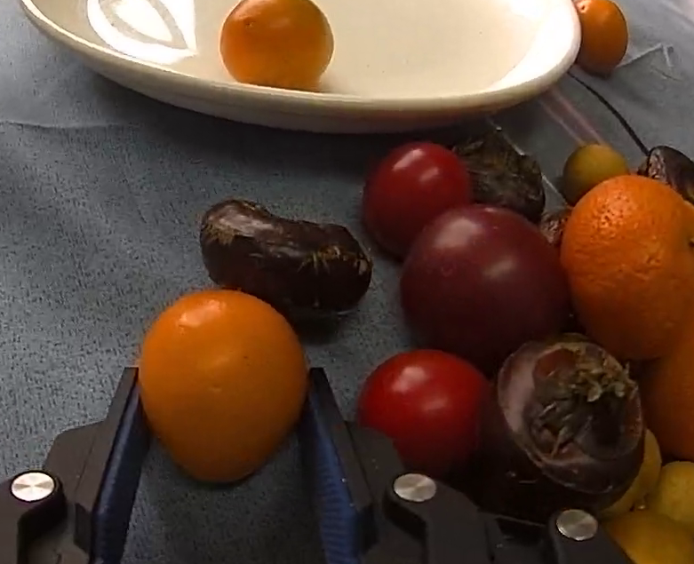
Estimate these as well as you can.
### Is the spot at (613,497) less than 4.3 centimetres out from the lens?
no

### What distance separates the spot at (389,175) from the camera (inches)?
approximately 5.6 inches

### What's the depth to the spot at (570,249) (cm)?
approximately 12.3 centimetres

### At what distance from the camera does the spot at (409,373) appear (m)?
approximately 0.115 metres

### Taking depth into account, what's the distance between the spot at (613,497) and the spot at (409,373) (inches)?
approximately 2.0 inches

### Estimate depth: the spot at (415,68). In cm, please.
approximately 20.8 centimetres

